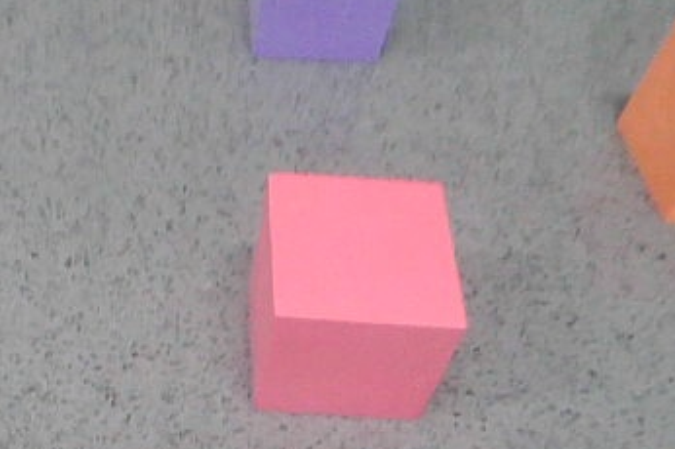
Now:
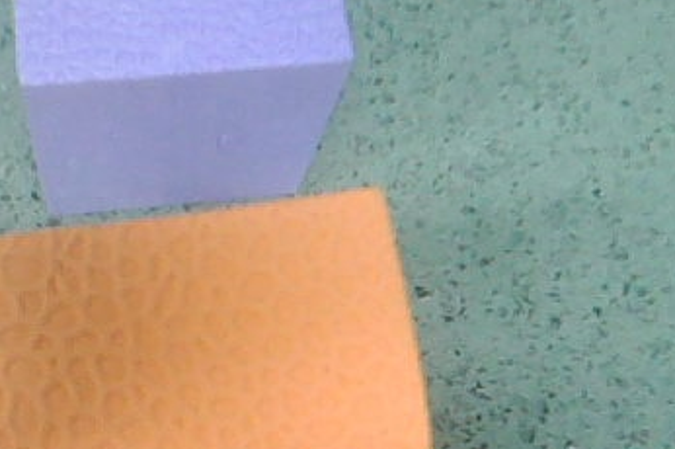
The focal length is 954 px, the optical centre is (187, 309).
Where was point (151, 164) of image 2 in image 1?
[308, 4]
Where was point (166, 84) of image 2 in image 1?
out of view
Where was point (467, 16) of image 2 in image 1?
out of view
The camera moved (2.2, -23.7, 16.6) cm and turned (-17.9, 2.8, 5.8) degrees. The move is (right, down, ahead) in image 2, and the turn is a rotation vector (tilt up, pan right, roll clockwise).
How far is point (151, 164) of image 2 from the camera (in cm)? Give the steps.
Match in image 1: (308, 4)
Lens distortion: small
With the camera's turn undone = (308, 4) rotated by (17.9, -2.8, -5.8) degrees = (224, -383)
Disparity in y = -383 − 164 = -547 px
Pixels from centre = -383 − 309 = -692 px
Depth = (focal length × move down − pixels from centre × move ahead) / disparity = (954 × (-23.7) − (-692) × 16.6) / (-547) = (-22609.8 − (-11487.2)) / (-547) = -11122.6 / (-547) = 20.3 cm
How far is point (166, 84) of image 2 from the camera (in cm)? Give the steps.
Match in image 1: out of view, so can't triangulate
Estimated depth ≈ 17.8 cm
